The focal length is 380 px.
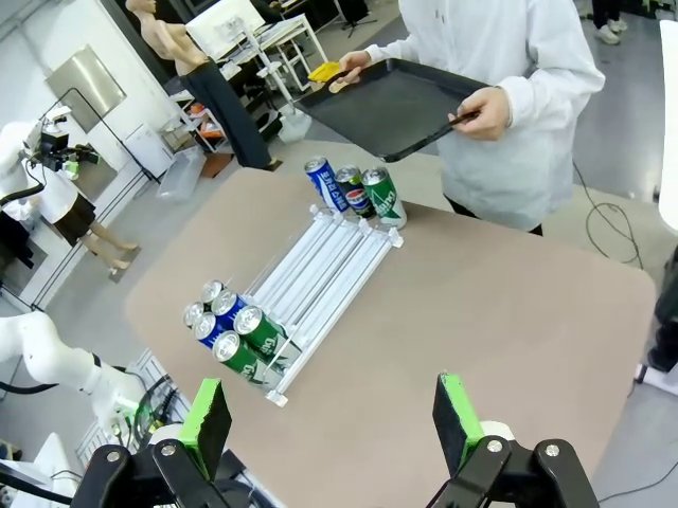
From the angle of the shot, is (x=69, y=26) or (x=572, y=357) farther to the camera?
(x=69, y=26)

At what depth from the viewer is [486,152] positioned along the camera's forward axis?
27.72 inches

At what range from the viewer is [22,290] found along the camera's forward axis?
323.4 centimetres

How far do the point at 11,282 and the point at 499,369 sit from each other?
4.594 metres

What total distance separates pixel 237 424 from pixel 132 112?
14.043 ft

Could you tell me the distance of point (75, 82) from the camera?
3.099m

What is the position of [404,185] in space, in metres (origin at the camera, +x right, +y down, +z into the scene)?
(0.371, -0.450, 2.169)

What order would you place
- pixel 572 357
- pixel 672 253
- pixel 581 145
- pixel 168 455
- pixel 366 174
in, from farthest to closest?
pixel 581 145
pixel 672 253
pixel 366 174
pixel 572 357
pixel 168 455

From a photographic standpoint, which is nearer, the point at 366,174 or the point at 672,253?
the point at 366,174

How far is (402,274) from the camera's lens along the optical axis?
68.6 centimetres

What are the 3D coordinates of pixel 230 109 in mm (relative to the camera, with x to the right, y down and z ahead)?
(-737, -1043, 2393)

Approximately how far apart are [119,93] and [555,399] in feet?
15.156

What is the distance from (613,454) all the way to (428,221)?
1.122 meters

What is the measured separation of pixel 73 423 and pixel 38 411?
779mm

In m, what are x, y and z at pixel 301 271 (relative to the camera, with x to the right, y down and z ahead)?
(-0.078, 0.016, 0.789)

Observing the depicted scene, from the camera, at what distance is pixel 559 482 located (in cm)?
7.5

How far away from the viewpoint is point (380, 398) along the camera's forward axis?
0.563m

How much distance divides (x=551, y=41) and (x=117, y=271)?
3.494 meters

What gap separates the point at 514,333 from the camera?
0.532m

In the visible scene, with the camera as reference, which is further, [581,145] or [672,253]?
[581,145]

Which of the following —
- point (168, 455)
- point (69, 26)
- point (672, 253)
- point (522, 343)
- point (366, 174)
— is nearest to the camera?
point (168, 455)

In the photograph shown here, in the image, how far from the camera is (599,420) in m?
0.401

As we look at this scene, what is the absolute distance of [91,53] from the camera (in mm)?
3106
